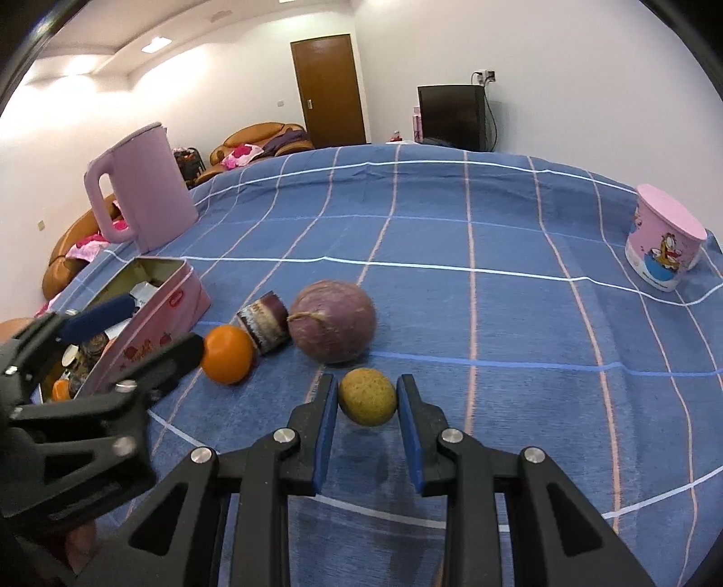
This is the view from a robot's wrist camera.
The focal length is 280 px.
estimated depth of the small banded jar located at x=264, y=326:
6 inches
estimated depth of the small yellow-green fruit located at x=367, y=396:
4 inches
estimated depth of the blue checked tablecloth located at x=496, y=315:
7 inches
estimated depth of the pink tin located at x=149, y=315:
7 inches
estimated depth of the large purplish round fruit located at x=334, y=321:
5 inches
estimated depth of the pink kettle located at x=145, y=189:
13 inches
